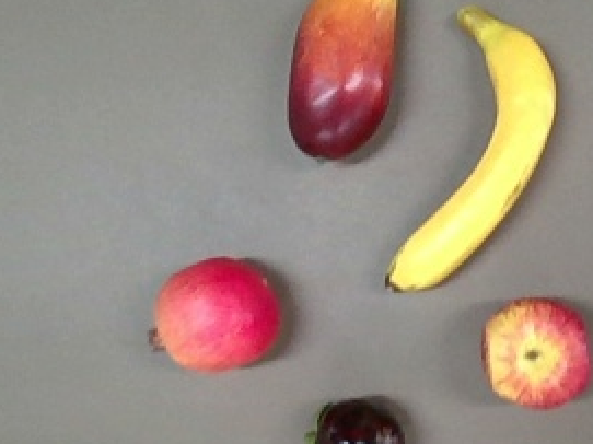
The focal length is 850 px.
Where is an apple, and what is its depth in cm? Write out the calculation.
Pixel: (535, 353)
Edge pixels: (536, 298), (536, 407)
Span in pixels = 407 - 298 = 109 px
Real span: about 6.7 cm
Distance from the camera = focal length * real span / span in pixels = 850 * 6.7 / 109 = 52.2 cm
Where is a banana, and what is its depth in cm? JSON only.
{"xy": [458, 228], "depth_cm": 53.9}
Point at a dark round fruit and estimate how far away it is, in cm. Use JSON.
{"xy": [355, 440], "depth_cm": 54.2}
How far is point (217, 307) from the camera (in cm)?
53.5
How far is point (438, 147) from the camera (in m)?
0.573
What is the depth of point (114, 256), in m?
0.604
